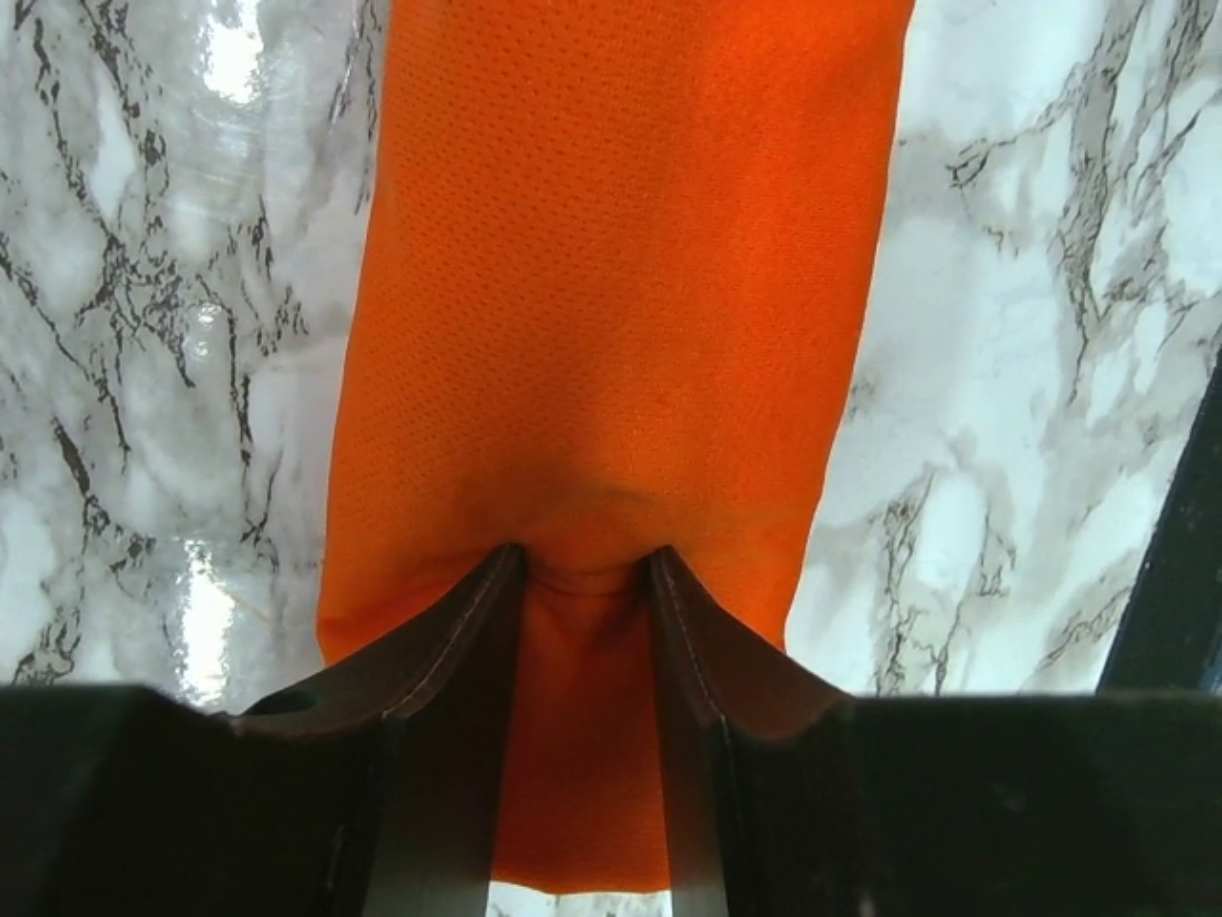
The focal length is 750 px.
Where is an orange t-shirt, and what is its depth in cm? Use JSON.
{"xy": [631, 195], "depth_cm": 10.5}
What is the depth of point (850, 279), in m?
0.130
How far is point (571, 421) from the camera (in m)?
0.116
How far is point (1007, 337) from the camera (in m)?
0.201
